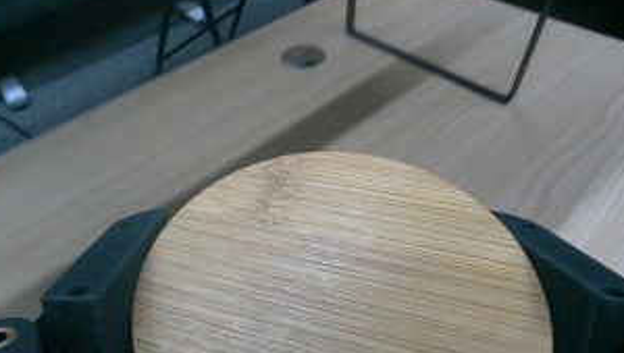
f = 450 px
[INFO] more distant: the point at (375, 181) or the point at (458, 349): The point at (375, 181)
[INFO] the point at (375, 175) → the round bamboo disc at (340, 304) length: 2.9 cm
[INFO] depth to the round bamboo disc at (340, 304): 7.5 cm
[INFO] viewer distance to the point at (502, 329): 7.3 cm
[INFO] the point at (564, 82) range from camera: 50.1 cm
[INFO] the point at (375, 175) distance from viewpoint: 9.3 cm
